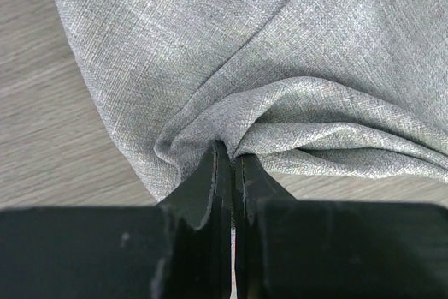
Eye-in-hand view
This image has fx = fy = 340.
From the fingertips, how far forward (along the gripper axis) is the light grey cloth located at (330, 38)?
Approximately 3.7 centimetres
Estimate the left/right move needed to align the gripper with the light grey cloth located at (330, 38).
4.4 centimetres to the right
